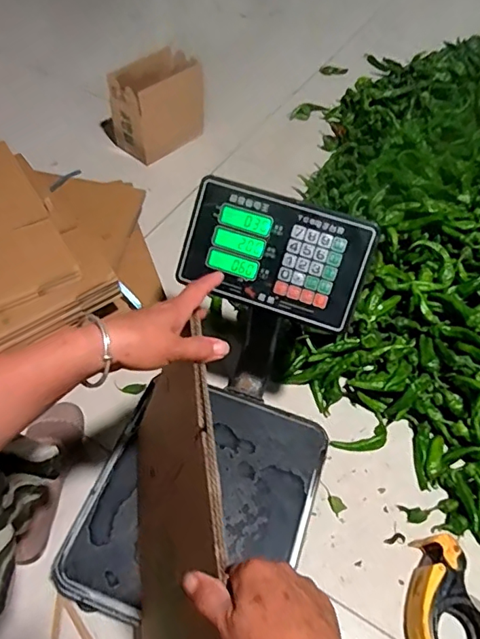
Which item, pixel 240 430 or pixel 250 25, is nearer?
pixel 240 430

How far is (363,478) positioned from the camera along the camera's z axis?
84.2 cm

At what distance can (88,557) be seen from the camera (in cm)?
65.8

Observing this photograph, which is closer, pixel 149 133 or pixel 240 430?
pixel 240 430

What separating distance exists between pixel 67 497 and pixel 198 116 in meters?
0.967

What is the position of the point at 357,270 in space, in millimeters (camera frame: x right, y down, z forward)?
(149, -63, 650)

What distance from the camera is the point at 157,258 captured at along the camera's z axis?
44.77 inches

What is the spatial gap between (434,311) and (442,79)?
73.1cm

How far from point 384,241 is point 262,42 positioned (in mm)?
1106

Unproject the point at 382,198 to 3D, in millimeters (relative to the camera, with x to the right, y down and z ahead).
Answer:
(288, -245, 1032)

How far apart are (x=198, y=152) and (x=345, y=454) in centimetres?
83.9

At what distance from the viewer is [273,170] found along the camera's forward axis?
124.7 centimetres

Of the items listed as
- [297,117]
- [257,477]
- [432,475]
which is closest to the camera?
[257,477]

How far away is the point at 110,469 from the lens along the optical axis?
2.399ft

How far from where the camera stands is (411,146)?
1.104 metres

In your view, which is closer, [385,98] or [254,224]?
[254,224]

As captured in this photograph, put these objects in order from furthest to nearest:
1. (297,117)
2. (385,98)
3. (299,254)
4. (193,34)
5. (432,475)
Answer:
(193,34), (297,117), (385,98), (432,475), (299,254)

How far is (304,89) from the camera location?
1.501 m

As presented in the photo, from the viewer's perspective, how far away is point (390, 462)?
2.816 feet

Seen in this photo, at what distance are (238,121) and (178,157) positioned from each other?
582 mm

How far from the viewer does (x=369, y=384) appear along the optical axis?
88.2 centimetres

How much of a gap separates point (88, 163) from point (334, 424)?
2.760ft

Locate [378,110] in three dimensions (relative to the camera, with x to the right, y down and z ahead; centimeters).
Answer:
(33.4, -50.5, 123.1)
